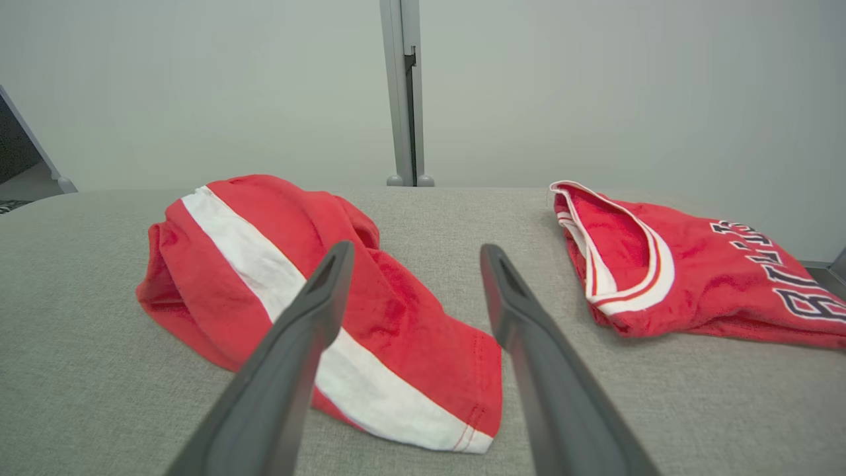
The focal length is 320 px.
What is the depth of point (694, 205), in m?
0.387
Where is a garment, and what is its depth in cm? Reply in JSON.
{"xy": [410, 369], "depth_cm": 18.9}
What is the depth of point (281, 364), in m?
0.066
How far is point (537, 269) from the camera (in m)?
0.286
